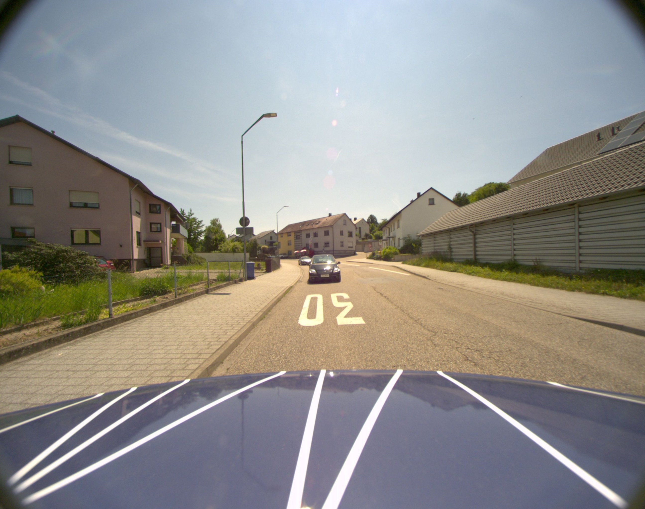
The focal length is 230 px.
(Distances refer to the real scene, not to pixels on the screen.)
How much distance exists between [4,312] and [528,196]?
732 inches

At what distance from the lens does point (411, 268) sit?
17.7 meters

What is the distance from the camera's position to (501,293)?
7775mm

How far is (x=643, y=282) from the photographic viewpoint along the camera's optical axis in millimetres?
6187

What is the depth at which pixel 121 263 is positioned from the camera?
18315 mm

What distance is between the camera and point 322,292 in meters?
10.1

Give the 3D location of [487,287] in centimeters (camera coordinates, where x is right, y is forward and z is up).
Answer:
(653, 905, -120)

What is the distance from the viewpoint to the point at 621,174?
753cm

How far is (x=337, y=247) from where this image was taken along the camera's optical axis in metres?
54.3

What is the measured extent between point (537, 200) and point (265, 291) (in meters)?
12.9

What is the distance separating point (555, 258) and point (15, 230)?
1247 inches

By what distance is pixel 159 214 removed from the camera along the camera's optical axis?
22.8 metres

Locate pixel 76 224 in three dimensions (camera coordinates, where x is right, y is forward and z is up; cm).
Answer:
(-1872, 1716, 244)

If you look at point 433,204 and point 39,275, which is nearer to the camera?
point 39,275

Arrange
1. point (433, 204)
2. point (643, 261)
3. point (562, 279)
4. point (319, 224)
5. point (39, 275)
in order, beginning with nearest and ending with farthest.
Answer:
point (643, 261) < point (39, 275) < point (562, 279) < point (433, 204) < point (319, 224)

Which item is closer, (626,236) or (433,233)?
(626,236)

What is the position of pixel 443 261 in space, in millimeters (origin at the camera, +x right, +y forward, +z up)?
(8697, 16471, -357)

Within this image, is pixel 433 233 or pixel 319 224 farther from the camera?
pixel 319 224

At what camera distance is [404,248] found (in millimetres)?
30073

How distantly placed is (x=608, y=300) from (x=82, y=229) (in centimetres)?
2856

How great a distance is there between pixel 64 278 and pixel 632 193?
17.6 meters

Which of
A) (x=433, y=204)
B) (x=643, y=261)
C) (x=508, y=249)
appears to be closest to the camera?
(x=643, y=261)

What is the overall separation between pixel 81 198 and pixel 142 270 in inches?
279
